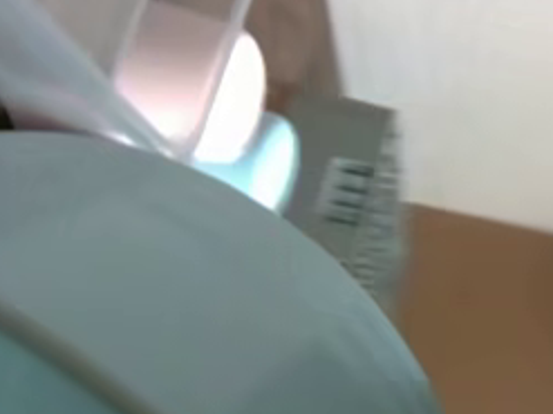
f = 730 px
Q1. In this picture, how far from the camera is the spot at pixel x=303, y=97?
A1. Roughly 71.6 cm.

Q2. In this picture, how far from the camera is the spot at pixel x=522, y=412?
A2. Roughly 112.4 cm.

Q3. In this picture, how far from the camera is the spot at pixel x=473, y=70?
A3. Roughly 79.8 cm.

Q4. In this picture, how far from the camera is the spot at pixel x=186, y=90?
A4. Roughly 26.3 cm.

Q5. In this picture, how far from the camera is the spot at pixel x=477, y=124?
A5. Roughly 91.9 cm.

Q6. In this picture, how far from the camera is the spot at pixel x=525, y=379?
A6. Roughly 114.1 cm.

